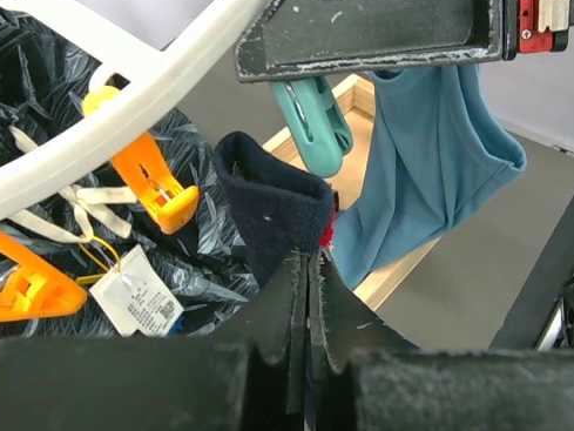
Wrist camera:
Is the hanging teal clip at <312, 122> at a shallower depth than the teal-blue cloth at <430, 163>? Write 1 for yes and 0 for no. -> 1
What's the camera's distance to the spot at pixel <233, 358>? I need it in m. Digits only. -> 0.035
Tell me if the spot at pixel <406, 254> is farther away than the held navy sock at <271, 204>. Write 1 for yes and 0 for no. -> 1
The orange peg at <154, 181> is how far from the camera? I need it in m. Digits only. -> 0.166
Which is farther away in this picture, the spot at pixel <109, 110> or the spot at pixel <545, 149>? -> spot at pixel <545, 149>
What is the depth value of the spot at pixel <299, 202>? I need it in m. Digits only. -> 0.141
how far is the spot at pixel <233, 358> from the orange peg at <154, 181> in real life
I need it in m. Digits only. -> 0.140
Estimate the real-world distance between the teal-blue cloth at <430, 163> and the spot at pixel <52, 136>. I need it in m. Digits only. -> 0.318
